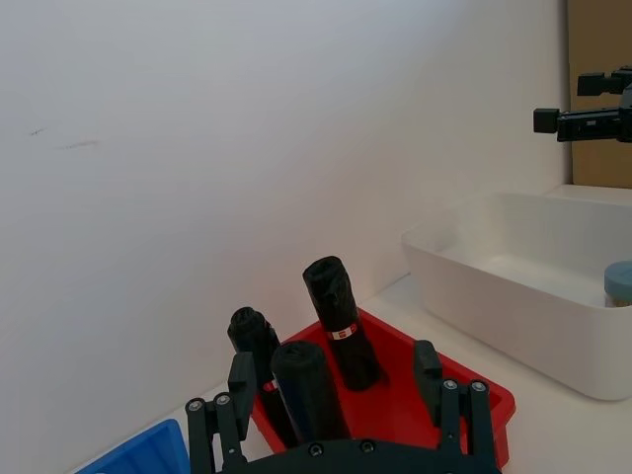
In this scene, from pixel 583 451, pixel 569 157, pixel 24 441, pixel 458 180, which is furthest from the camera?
pixel 569 157

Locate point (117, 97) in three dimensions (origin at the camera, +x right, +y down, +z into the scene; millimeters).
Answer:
(-219, -146, 421)

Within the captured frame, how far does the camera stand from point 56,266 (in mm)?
418

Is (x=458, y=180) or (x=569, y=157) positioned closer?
(x=458, y=180)

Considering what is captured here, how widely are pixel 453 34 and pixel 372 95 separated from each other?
0.631 feet

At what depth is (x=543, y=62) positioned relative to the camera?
2.445ft

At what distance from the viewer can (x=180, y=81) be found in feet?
1.471

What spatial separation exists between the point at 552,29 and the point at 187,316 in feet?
2.728

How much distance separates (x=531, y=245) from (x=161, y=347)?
52.9 centimetres

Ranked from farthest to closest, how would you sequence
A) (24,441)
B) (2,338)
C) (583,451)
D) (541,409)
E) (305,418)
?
(24,441) > (2,338) > (541,409) > (583,451) > (305,418)

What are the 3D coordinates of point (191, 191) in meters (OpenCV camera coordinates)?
(-0.155, -0.049, 0.474)

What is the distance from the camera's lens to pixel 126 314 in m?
0.462

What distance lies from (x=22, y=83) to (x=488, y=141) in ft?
2.264

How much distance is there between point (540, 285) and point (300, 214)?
1.139 ft

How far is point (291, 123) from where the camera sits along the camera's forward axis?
1.716 feet

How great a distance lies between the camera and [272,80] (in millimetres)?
500

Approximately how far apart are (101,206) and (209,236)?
127 mm

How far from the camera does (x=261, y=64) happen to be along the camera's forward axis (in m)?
0.490

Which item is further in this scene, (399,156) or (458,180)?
(458,180)

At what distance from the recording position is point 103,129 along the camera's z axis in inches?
16.51

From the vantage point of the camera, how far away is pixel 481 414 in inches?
5.71

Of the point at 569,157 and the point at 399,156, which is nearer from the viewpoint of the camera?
the point at 399,156

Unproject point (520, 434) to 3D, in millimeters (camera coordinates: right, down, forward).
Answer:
(185, 186, 352)
